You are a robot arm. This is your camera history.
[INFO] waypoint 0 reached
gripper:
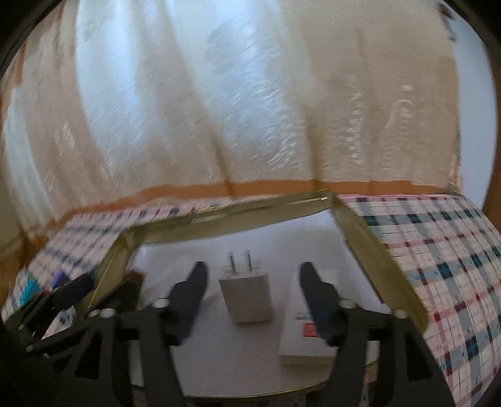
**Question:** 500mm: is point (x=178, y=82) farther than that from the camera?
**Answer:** nope

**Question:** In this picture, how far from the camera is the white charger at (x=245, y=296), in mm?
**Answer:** 130mm

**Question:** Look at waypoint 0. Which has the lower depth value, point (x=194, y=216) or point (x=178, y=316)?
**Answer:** point (x=178, y=316)

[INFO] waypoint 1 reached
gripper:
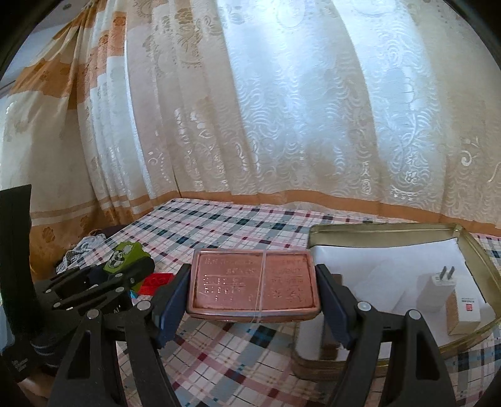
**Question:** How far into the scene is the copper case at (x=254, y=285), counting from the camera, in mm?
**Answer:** 100mm

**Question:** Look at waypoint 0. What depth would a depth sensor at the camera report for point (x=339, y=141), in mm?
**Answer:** 256mm

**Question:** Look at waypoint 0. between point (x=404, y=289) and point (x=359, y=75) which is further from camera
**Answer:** point (x=359, y=75)

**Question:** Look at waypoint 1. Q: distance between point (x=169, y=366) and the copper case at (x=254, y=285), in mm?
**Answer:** 159mm

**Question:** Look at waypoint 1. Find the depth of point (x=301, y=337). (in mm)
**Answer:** 161mm

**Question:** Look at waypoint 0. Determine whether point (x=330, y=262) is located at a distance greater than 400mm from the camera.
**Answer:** nope

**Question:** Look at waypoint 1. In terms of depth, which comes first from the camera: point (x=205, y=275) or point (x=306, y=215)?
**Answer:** point (x=205, y=275)

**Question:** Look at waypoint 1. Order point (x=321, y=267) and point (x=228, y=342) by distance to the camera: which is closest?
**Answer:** point (x=321, y=267)

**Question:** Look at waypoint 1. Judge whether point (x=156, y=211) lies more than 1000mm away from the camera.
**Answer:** nope

